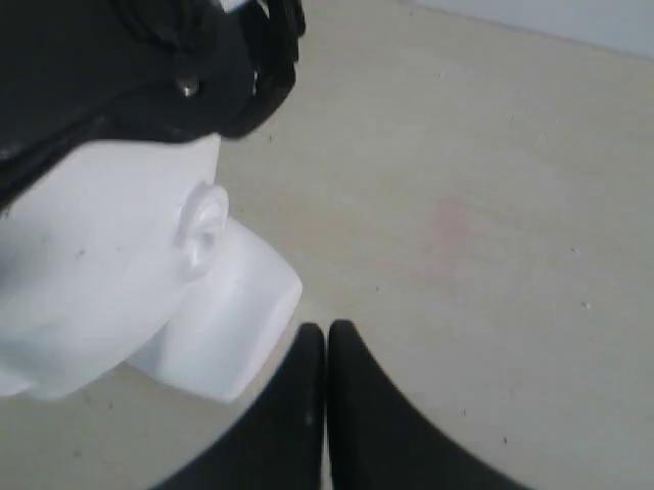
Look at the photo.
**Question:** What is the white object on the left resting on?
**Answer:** It is resting on a flat, pale beige-grey surface.

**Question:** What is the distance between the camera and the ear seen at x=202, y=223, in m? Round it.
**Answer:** 0.24 m

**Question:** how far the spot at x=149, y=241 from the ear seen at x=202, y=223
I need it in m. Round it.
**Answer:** 0.03 m

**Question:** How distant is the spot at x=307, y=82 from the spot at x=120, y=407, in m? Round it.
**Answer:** 0.39 m

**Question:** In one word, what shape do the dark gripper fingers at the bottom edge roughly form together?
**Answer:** Triangle

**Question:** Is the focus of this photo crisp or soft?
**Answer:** Soft and slightly blurry

